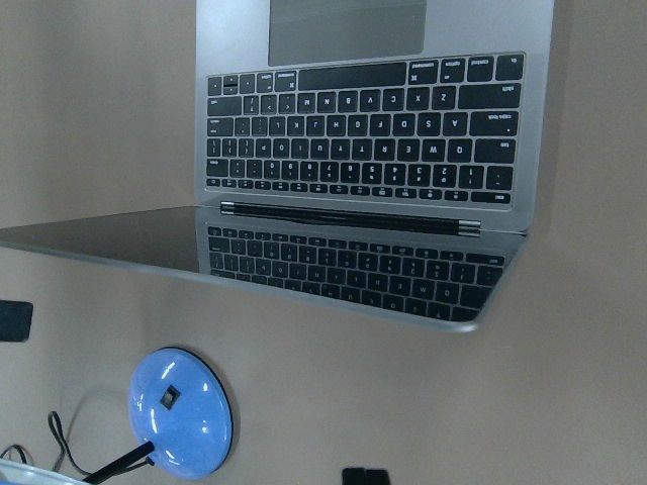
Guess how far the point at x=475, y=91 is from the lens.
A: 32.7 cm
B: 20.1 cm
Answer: A: 32.7 cm
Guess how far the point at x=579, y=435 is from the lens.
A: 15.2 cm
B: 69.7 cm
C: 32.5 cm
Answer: C: 32.5 cm
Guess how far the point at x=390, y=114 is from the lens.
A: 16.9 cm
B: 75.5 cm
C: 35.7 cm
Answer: C: 35.7 cm
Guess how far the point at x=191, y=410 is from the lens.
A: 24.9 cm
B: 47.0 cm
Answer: B: 47.0 cm
